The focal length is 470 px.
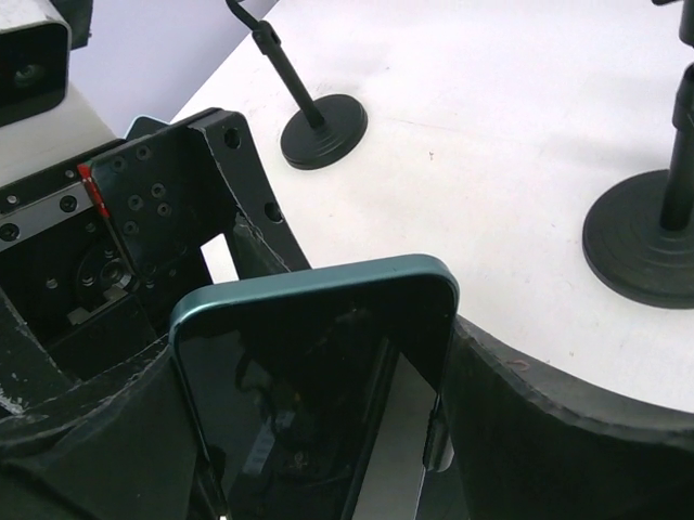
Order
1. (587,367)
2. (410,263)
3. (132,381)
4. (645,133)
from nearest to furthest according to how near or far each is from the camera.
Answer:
1. (132,381)
2. (410,263)
3. (587,367)
4. (645,133)

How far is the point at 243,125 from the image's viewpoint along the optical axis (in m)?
0.181

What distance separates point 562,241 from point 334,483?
31.4 centimetres

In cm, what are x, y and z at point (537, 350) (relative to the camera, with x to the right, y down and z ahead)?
(13.9, 6.6, 34.6)

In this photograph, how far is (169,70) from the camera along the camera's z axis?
79.3cm

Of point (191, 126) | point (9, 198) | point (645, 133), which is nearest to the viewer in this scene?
point (9, 198)

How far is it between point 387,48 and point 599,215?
0.383 m

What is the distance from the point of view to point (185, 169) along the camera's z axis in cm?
17.9

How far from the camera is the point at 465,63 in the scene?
1.802ft

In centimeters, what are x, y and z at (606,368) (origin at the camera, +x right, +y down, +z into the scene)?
(17.6, 7.4, 32.3)

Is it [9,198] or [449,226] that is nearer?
[9,198]

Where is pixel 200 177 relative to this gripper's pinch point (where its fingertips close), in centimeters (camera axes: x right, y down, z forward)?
(-5.2, -5.2, 3.5)

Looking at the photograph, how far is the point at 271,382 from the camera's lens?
0.376 feet

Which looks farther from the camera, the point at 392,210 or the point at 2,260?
the point at 392,210

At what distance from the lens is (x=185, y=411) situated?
118 millimetres

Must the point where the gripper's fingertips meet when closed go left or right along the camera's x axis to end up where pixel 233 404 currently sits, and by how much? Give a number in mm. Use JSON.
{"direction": "left", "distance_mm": 21}

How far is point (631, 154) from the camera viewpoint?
40.2cm

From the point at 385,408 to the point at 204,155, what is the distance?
0.113 m

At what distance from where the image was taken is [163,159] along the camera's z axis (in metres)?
0.170

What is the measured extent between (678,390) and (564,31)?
391mm

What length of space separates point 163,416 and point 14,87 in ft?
0.362

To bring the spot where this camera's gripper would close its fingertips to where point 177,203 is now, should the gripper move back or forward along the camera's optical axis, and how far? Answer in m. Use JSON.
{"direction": "forward", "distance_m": 0.030}

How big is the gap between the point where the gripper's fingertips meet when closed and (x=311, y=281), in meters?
0.045

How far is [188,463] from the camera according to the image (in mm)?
120

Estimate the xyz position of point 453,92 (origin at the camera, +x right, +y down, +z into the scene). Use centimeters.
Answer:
(11.9, -18.8, 53.0)

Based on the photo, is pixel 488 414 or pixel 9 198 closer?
pixel 488 414

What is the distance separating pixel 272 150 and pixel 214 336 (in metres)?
0.536
